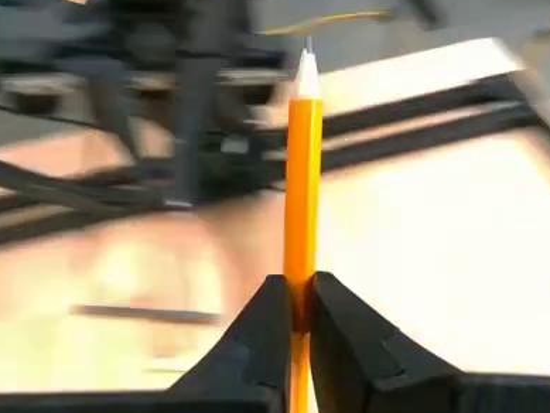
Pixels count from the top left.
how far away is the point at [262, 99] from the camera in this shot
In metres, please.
0.335 m
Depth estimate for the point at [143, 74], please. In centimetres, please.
28.3 cm
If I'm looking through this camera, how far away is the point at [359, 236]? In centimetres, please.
46.8 cm
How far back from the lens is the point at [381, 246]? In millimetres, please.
458 mm
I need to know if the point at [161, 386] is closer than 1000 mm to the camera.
yes
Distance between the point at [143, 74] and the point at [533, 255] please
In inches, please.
14.8 in
